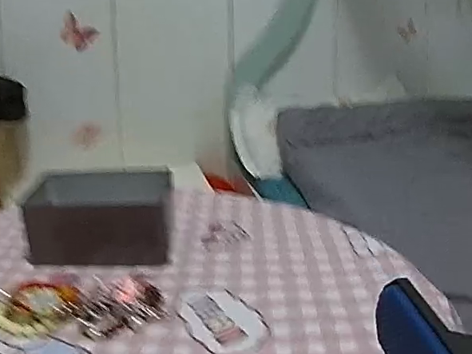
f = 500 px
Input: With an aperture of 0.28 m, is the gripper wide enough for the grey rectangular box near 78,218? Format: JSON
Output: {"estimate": true}
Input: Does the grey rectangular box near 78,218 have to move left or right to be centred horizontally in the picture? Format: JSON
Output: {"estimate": "right"}
